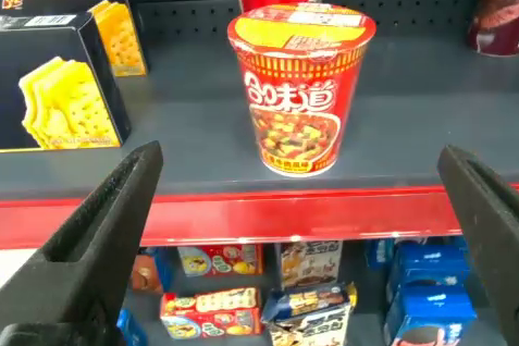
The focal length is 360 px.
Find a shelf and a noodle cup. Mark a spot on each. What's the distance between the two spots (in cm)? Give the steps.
Shelf: at (415, 138), depth ≈ 28.5 cm
Noodle cup: at (300, 89), depth ≈ 20.4 cm
Difference in the image plane ≈ 9.9 cm
Depth difference = 28.5 - 20.4 = 8.1 cm
Straight-line distance = sqrt(difference in the image plane^2 + depth difference^2) = sqrt(9.9^2 + 8.1^2) = 12.8 cm
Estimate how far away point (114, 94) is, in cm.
27.8
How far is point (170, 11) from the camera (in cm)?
43.9
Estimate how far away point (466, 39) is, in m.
0.426
